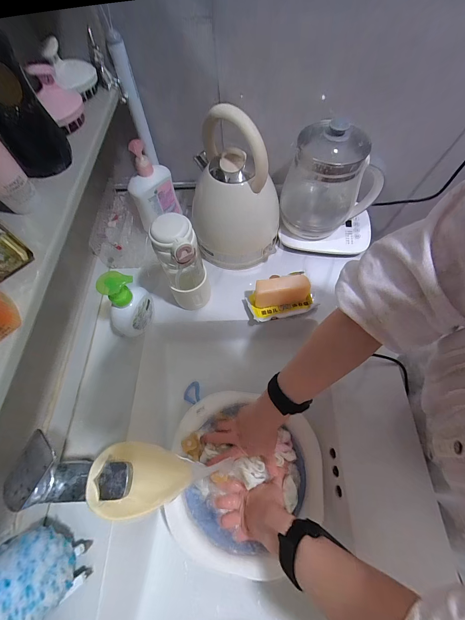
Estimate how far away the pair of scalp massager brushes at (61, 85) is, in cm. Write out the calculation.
Edges: (24, 68), (84, 113)
Actual size ≈ 10.4 cm
Size in the image = √((84 - 24)² + (113 - 68)²) = 75 px
Focal length ≈ 260 px
Depth = focal length × actual size / size in the image = 260 × 10.4 / 75 = 36.1 cm
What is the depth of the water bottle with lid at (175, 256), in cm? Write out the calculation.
Edges: (164, 213), (196, 310)
Actual size ≈ 17.9 cm
Size in the image = √((196 - 164)² + (310 - 213)²) = 102 px
Depth = focal length × actual size / size in the image = 260 × 17.9 / 102 = 45.6 cm
